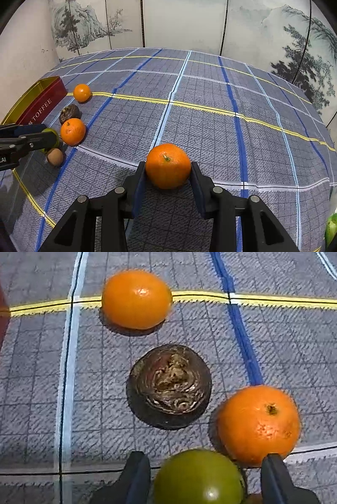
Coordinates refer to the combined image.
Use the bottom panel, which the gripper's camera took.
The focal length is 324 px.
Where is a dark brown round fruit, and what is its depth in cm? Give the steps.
Pixel: (169, 385)
Edge pixels: (143, 355), (195, 421)
Apparent span = sqrt((195 - 143)**2 + (421 - 355)**2) = 84 px
True span ~ 3.9 cm
Distance from the camera = focal length * true span / apparent span = 324 * 3.9 / 84 = 15.0 cm
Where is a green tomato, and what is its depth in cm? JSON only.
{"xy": [199, 495], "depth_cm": 10.8}
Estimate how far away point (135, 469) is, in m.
0.102
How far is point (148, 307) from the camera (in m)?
0.169
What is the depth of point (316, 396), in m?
0.178
